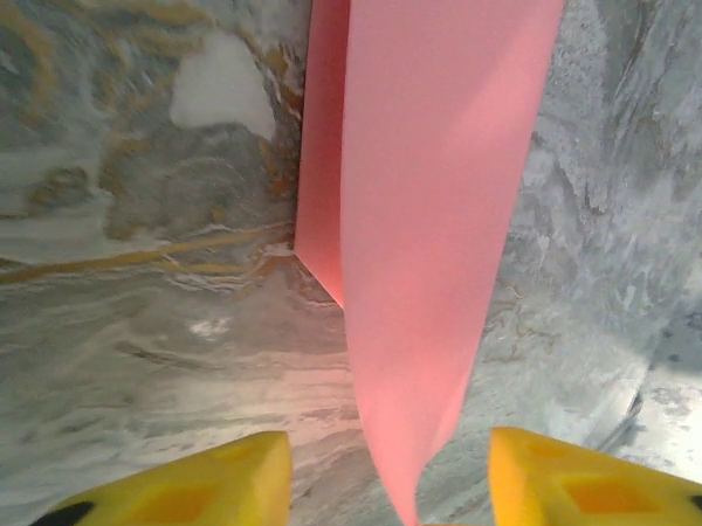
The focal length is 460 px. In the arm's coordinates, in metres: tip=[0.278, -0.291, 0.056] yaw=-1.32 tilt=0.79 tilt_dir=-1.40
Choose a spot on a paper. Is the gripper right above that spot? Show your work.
Paper: at (414, 151)
Going straight down, the gripper lands at: (268, 358)
Offset right in the picture ≈ 0.050 m
Offset up in the picture ≈ 0.046 m
Picture right, in the arm's axes = (cos(yaw), sin(yaw)) = (cos(-1.32), sin(-1.32)) = (0.248, -0.969)
Picture up, in the arm's axes = (-sin(yaw), cos(yaw)) = (0.969, 0.248)
Move = offset right × picture right + offset up × picture up = 0.050 × (0.248, -0.969) + 0.046 × (0.969, 0.248) = (0.057, -0.037) m
Goal = tip + move = (0.278, -0.291) + (0.057, -0.037) = (0.335, -0.328) m
Distance to move = √(0.057² + (-0.037)²) = 0.068 m
Lined up (within 0.02 m)? 0.068 ≥ 0.02, so no
